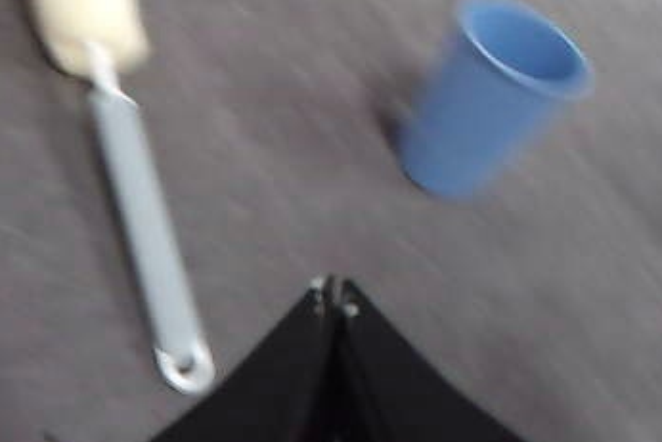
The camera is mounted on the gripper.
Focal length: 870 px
### Tell me which way, left or right, the TCP should go for the handle near column 180, row 349.
Left

### how far left-right is the blue cup near column 525, row 87 relative to the hand
(Unit: inches)
Right 3.9 in

### How much farther forward along the tool axis is the handle near column 180, row 349 than the fingertips (inches)?
~8.0 in

### What's the depth to the blue cup near column 525, row 87 (inches)?
~17.9 in

